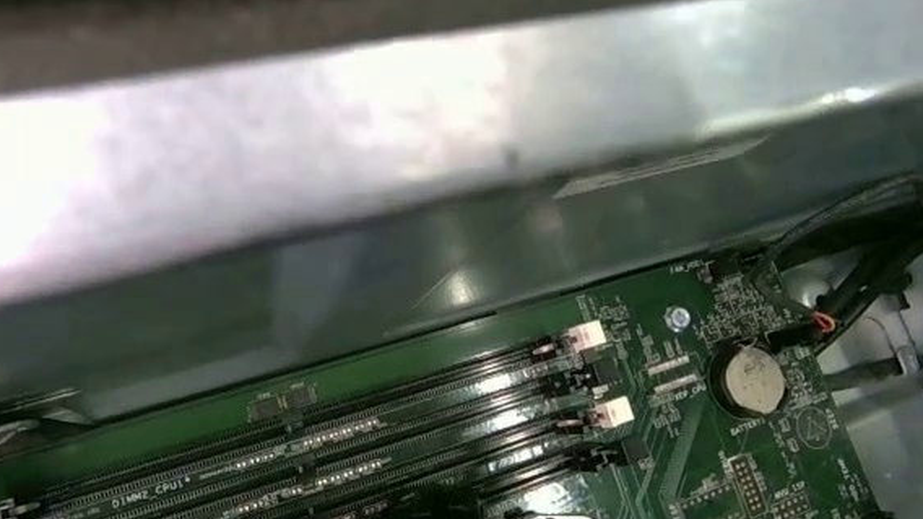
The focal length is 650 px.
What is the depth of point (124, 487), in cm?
15.1
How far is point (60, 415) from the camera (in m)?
0.145
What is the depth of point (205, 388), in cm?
15.6
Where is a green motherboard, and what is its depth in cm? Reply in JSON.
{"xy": [512, 409], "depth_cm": 17.5}
